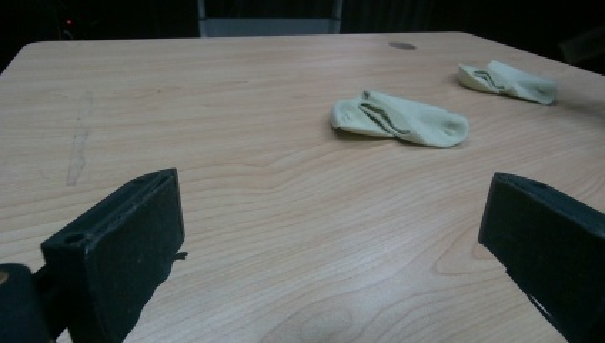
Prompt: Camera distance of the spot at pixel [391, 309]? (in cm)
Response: 14.1

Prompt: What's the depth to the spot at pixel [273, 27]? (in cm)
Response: 160.7

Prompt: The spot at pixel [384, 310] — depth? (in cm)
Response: 14.1

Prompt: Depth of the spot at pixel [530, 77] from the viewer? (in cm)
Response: 39.6

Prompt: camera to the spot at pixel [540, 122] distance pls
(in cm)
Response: 32.9

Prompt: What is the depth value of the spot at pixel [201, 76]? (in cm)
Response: 36.3

